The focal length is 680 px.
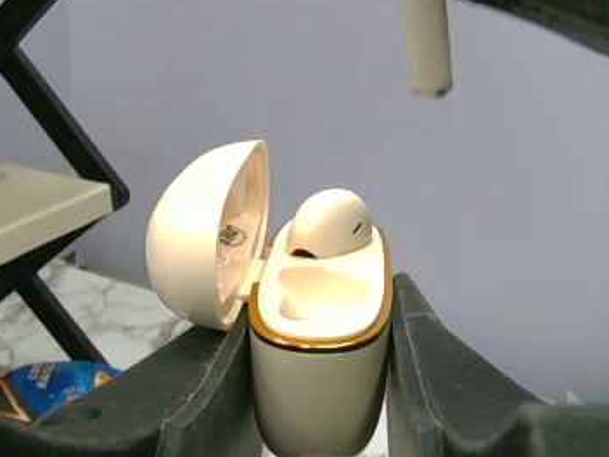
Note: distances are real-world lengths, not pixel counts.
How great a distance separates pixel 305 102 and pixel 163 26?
0.190m

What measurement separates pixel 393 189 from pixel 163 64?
307mm

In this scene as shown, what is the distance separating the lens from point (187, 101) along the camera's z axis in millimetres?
803

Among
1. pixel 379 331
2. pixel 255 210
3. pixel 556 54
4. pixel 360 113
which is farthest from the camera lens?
pixel 360 113

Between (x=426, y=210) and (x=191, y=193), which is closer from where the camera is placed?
(x=191, y=193)

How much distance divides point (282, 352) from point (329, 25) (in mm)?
649

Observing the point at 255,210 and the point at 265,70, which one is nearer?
the point at 255,210

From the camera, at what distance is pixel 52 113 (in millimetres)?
552

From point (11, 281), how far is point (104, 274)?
12.47 inches

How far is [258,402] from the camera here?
11.1cm

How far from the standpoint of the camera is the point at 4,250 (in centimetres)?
44.8

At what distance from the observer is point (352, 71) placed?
0.714 meters

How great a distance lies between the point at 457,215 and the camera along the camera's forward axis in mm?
723

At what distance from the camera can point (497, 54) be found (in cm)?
65.1

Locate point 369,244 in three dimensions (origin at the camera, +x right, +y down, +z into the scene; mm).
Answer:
(12, 3, 126)

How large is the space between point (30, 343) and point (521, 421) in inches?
30.32

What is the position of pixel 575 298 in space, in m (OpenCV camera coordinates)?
(0.289, 0.075, 0.705)

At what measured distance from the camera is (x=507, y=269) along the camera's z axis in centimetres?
72.2

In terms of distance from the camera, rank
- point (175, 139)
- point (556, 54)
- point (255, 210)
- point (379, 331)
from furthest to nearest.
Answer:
point (175, 139), point (556, 54), point (255, 210), point (379, 331)

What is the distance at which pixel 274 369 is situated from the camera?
10.3 cm

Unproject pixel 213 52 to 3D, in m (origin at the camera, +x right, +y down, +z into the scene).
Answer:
(-0.102, -0.199, 0.769)

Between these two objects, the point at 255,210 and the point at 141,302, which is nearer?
the point at 255,210

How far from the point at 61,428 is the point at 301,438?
0.045m
